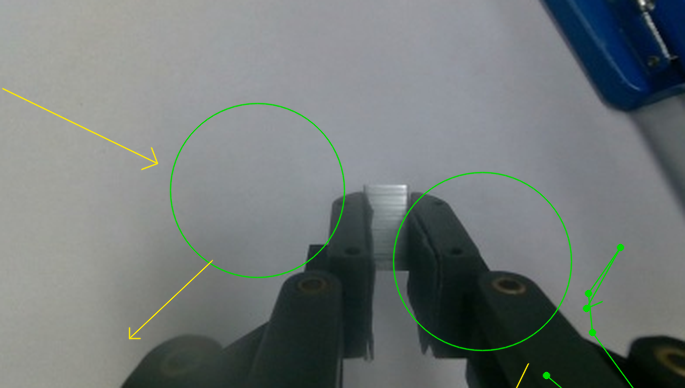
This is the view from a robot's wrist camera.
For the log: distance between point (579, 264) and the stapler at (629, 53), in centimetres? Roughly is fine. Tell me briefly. Just about 8 centimetres.
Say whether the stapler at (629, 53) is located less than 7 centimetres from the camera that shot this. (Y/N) N
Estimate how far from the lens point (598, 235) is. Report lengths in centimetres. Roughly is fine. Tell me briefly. 13 centimetres or so.
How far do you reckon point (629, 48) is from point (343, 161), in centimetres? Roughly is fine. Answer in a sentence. The distance is about 11 centimetres.
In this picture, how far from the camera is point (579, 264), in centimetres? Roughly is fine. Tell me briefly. Estimated at 13 centimetres.
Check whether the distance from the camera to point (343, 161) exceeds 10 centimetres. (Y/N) Y
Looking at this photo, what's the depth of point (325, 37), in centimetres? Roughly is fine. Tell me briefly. Roughly 15 centimetres.
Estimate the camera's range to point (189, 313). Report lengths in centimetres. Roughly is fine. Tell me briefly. Roughly 13 centimetres from the viewpoint.
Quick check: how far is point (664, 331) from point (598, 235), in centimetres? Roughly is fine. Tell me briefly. Approximately 4 centimetres.
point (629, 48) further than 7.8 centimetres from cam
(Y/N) Y
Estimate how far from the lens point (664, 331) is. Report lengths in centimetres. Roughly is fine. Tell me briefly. 12 centimetres, roughly.
